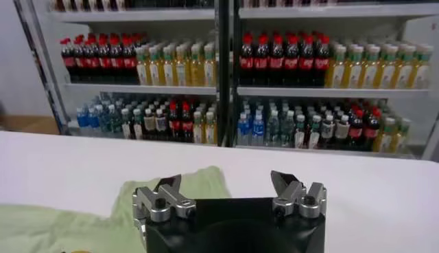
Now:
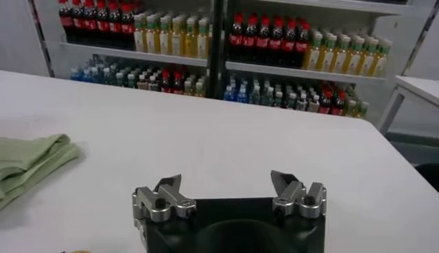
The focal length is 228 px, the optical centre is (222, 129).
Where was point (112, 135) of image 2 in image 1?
[79, 223]
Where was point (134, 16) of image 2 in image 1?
[136, 49]
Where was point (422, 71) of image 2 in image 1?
out of view
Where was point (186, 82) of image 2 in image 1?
[195, 113]
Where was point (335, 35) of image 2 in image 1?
[360, 46]
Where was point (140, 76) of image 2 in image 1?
[146, 111]
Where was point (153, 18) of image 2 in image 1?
[155, 49]
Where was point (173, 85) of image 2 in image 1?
[182, 117]
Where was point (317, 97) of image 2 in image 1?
[346, 117]
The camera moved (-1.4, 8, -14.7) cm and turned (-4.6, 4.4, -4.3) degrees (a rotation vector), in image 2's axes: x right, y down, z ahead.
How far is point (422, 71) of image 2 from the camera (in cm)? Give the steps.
Match in image 1: out of view, so can't triangulate
Depth ≈ 161.5 cm
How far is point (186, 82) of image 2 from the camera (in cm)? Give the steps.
Match in image 1: (195, 113)
Lens distortion: small
Corrected for the turn = (195, 113) rotated by (4.6, -4.4, 4.3) degrees = (179, 91)
Shift in y = 91 − 82 = 9 px, too small to triangulate
Depth ≈ 137.4 cm
